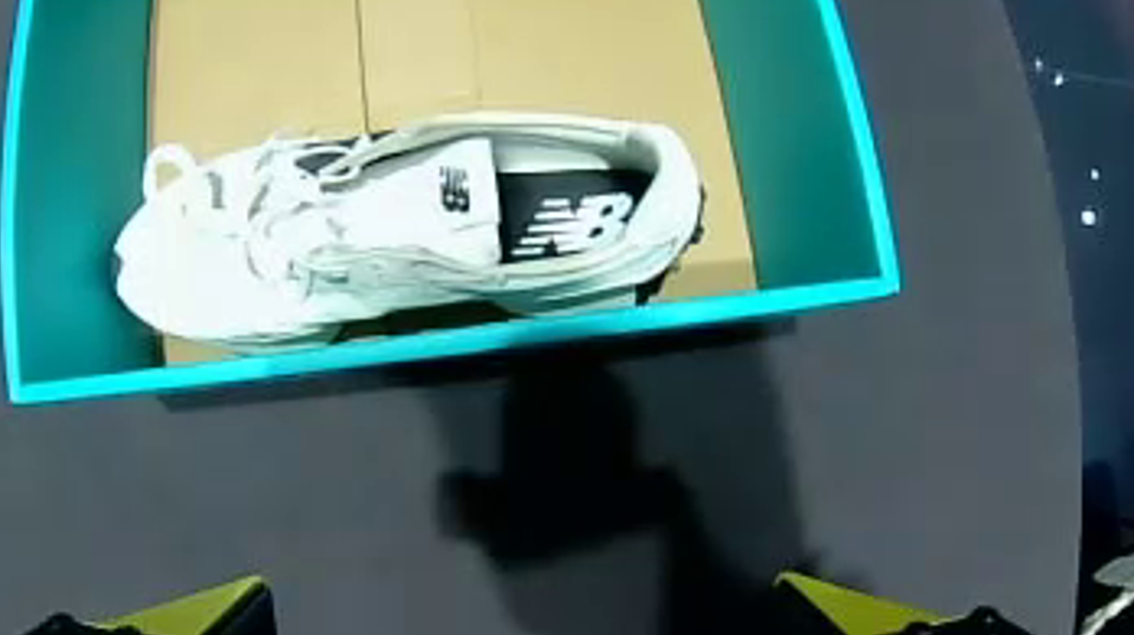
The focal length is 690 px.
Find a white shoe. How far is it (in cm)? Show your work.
Pixel: (408, 232)
Endpoints: (397, 131), (418, 312)
Size in the image = sqrt((418 - 397)**2 + (312 - 131)**2) = 182 px
True size ~ 7.8 cm
Distance from the camera = focal length * true size / size in the image = 690 * 7.8 / 182 = 29.6 cm
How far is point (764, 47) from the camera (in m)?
0.315
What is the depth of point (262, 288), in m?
0.291
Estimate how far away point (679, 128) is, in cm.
38.5
